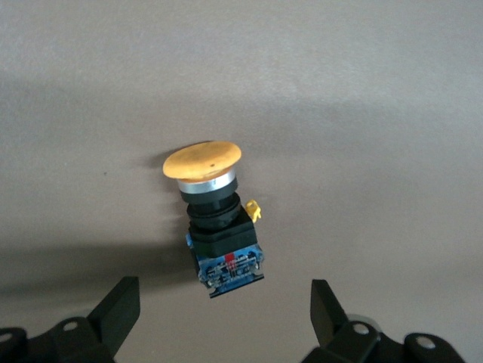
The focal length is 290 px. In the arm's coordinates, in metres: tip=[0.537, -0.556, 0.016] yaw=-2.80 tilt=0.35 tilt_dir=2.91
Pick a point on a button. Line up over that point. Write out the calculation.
Button: pixel (215, 219)
Going straight down, the gripper lands at: (225, 295)
Gap right in the picture ≈ -0.005 m
Gap up in the picture ≈ 0.048 m
Picture right, in the arm's axes = (cos(yaw), sin(yaw)) = (cos(-2.80), sin(-2.80)) = (-0.942, -0.335)
Picture up, in the arm's axes = (-sin(yaw), cos(yaw)) = (0.335, -0.942)
Move = gap right × picture right + gap up × picture up = -0.005 × (-0.942, -0.335) + 0.048 × (0.335, -0.942) = (0.021, -0.044) m
New position = tip + move = (0.537, -0.556) + (0.021, -0.044) = (0.558, -0.600) m
Distance to move = √(0.021² + (-0.044)²) = 0.049 m
Lined up already (within 0.02 m)? 0.049 ≥ 0.02, so no
